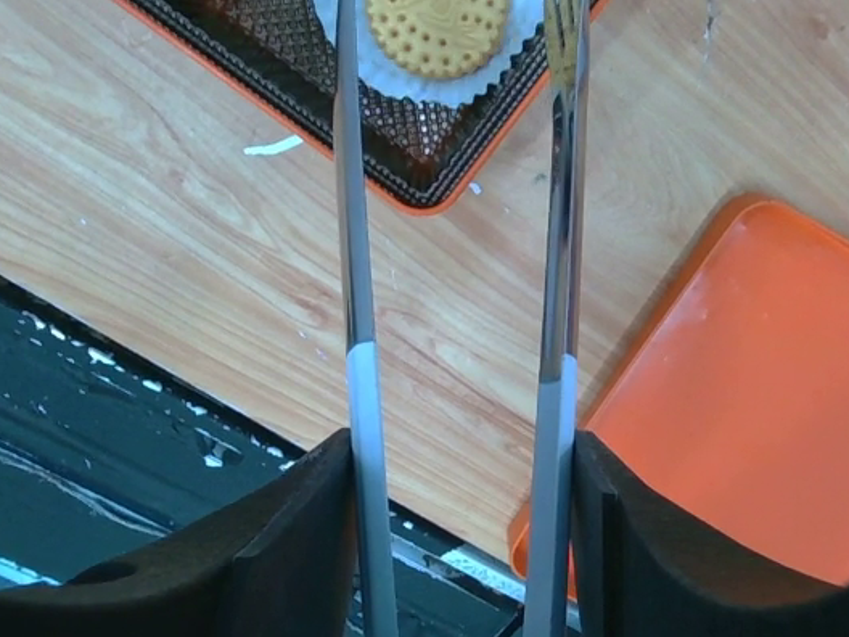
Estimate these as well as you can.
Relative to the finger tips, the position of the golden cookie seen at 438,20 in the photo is higher.
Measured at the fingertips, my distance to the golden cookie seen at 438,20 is 0.156 meters.
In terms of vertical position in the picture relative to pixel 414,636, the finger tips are further up.
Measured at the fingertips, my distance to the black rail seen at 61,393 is 0.226 meters.
